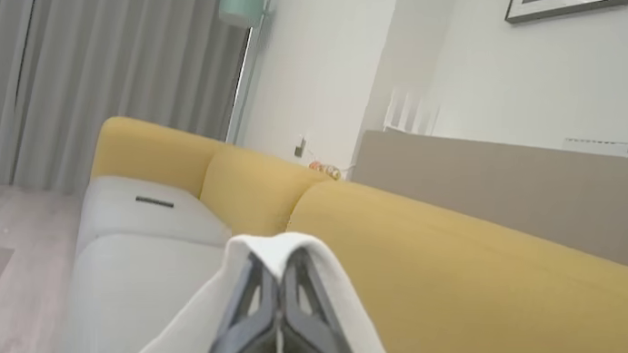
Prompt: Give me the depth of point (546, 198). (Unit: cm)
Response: 108.7 cm

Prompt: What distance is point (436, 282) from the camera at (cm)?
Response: 87.9 cm

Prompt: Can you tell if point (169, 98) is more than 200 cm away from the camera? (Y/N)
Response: Y

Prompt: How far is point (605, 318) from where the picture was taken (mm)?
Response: 618 mm

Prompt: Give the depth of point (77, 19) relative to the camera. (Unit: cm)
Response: 309.6 cm

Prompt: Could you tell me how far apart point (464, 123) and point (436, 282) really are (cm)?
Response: 103.7 cm

